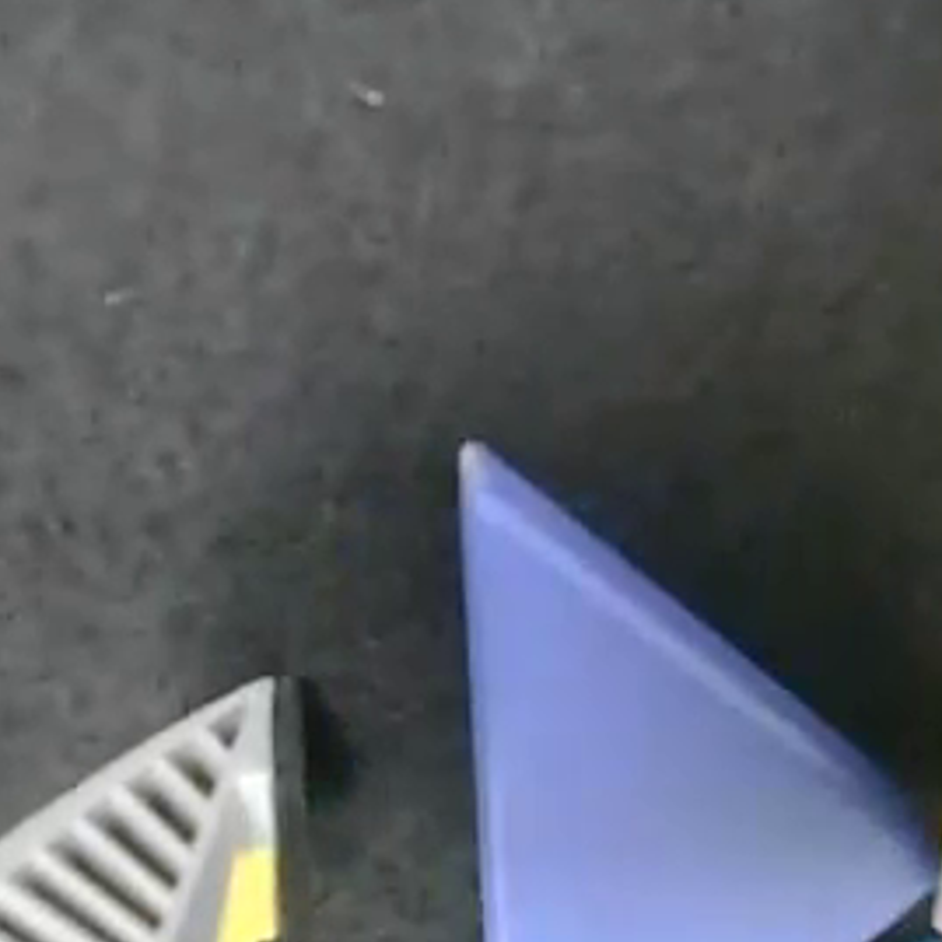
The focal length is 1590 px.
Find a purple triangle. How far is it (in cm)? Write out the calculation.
Location: (646, 877)
Endpoints: (477, 836), (904, 812)
Apparent span = √((904 − 477)² + (836 − 812)²) = 428 px
Real span ≈ 3.1 cm
Depth = focal length × real span / apparent span = 1590 × 3.1 / 428 = 11.5 cm
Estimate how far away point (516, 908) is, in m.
0.118
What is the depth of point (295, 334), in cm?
10.1
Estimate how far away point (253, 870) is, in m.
0.108
